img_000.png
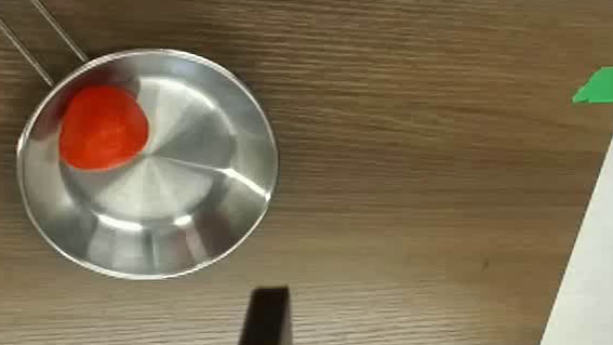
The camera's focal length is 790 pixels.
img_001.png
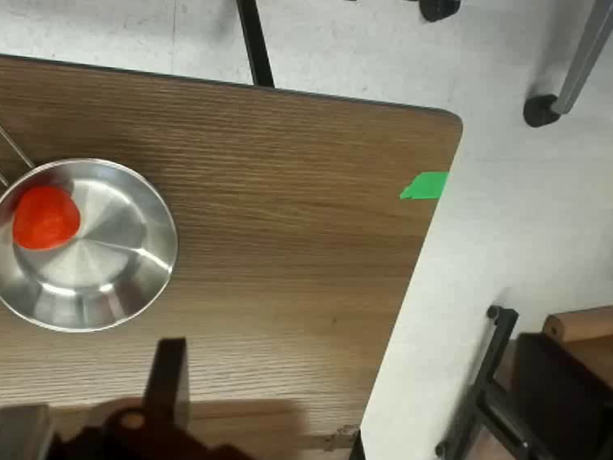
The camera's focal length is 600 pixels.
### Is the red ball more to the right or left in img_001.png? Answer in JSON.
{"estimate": "left"}

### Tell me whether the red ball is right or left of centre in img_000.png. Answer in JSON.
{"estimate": "left"}

